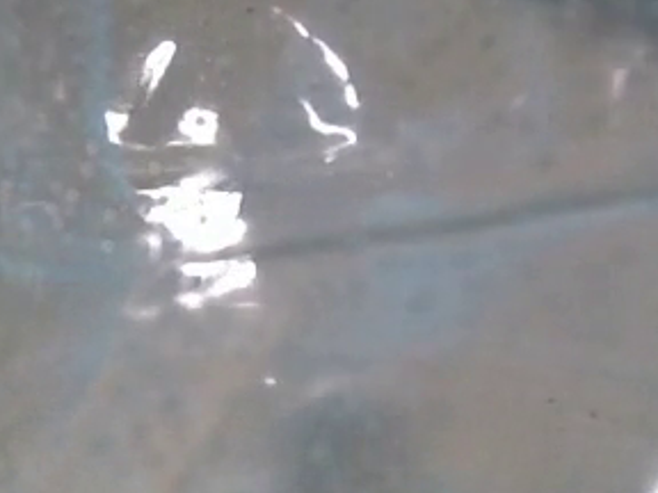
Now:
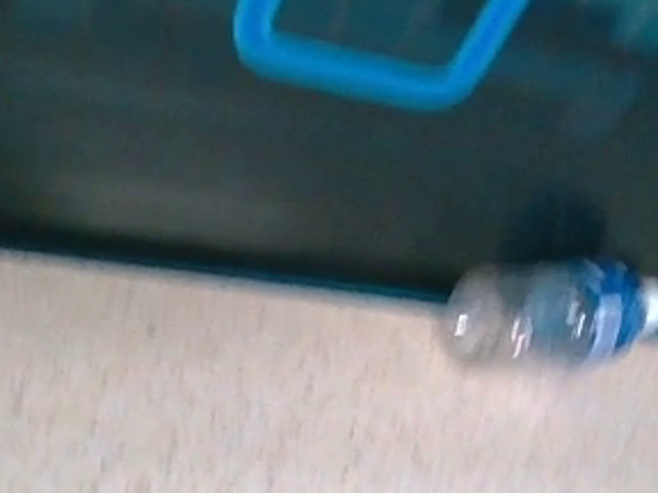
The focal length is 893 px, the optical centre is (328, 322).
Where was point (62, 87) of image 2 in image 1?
out of view
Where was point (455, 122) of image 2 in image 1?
out of view
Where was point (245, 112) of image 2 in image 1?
out of view
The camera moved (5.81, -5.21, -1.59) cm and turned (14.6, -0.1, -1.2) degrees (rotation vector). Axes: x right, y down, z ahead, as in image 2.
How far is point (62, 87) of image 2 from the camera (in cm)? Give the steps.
Same point in image 1: out of view, so can't triangulate
Estimated depth ≈ 42.6 cm
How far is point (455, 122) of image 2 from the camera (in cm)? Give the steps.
Same point in image 1: out of view, so can't triangulate
Estimated depth ≈ 48.2 cm
